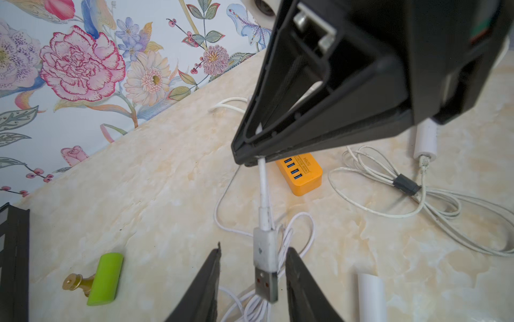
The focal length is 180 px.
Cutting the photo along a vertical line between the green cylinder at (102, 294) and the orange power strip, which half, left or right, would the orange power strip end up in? Right.
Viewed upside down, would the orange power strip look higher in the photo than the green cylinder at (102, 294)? No.
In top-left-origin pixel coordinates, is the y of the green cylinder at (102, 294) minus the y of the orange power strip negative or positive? Positive.
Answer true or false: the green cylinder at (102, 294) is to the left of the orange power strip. True.
